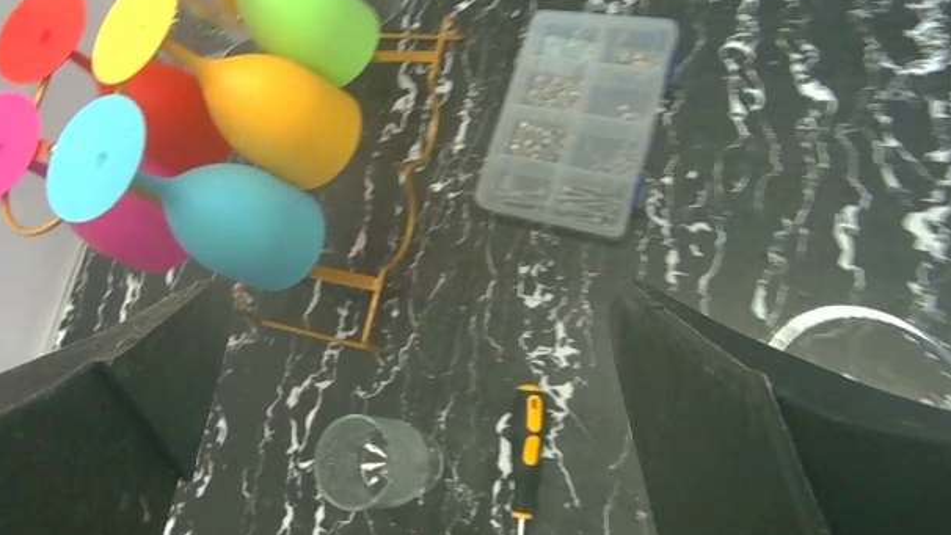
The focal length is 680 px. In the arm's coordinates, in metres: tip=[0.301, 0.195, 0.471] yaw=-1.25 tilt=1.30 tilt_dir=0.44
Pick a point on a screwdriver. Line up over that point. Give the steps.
Screwdriver: at (529, 421)
Going straight down, the gripper lands at: (641, 435)
Offset right in the image ≈ -0.082 m
Offset up in the image ≈ 0.013 m
Image right, in the arm's axes = (cos(yaw), sin(yaw)) = (cos(-1.25), sin(-1.25)) = (0.315, -0.949)
Image up, in the arm's axes = (-sin(yaw), cos(yaw)) = (0.949, 0.315)
Move = offset right × image right + offset up × image up = -0.082 × (0.315, -0.949) + 0.013 × (0.949, 0.315) = (-0.013, 0.082) m
New position = tip + move = (0.301, 0.195) + (-0.013, 0.082) = (0.288, 0.277) m
Distance to move = √((-0.013)² + 0.082²) = 0.083 m
Lined up before moving (within 0.02 m)? 0.083 ≥ 0.02, so no
